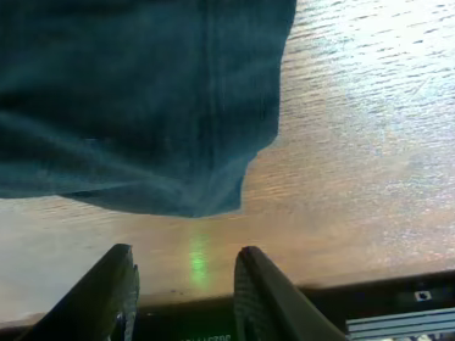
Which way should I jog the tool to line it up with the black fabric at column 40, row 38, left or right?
Left
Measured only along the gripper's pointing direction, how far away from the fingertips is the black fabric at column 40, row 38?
About 0.036 m
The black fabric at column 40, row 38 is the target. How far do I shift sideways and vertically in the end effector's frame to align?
Left by 0.040 m; up by 0.047 m
